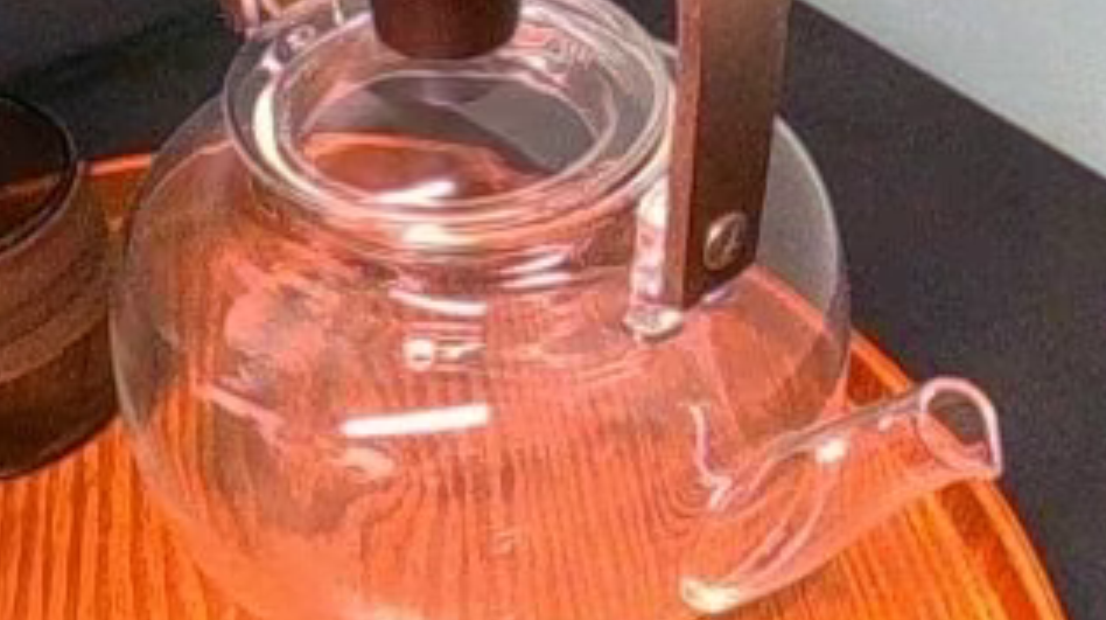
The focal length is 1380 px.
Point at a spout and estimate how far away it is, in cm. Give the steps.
Location: (848, 471)
Endpoints: (802, 432), (856, 535)
Size in the image = sqrt((856 - 802)^2 + (535 - 432)^2) = 116 px
Actual size: about 1.8 cm
Distance from the camera = focal length * actual size / size in the image = 1380 * 1.8 / 116 = 21.4 cm
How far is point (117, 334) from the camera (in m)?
0.262
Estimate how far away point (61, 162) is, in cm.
30.1
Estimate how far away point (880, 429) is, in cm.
20.2
